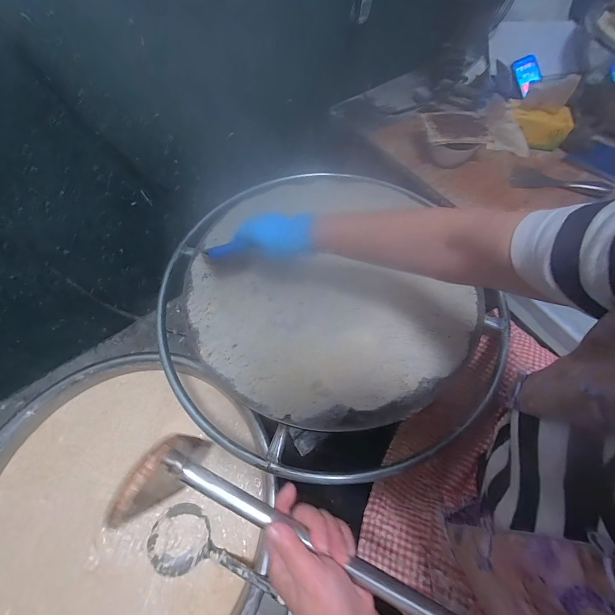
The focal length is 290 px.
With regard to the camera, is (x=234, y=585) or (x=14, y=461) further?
(x=14, y=461)

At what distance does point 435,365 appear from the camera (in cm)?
47.9

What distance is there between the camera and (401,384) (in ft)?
1.554

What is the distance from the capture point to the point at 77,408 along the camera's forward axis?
0.612 metres

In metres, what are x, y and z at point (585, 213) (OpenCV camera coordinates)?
(0.240, -0.081, 0.247)

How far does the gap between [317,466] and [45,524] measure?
0.535 metres

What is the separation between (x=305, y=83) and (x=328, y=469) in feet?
3.232

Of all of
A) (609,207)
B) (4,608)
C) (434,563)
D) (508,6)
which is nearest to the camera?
(609,207)

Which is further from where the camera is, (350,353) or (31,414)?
(31,414)

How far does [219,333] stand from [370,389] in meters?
0.275

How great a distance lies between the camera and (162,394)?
65.6cm

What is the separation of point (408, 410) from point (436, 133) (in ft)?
2.107

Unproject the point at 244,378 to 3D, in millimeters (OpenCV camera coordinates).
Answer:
(-103, 115, 466)

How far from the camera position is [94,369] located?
0.630 meters

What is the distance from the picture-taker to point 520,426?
28.3cm

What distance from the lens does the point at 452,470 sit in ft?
1.609

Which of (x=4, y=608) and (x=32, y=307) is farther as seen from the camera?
(x=32, y=307)

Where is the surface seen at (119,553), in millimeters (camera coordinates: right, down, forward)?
(-333, 436, 509)

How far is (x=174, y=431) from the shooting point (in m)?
0.640

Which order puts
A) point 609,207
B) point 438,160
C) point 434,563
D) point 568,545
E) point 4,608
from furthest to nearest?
point 438,160, point 4,608, point 434,563, point 609,207, point 568,545

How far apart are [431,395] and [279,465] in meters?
0.264

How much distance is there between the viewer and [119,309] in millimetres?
917

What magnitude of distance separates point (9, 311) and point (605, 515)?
1.141m
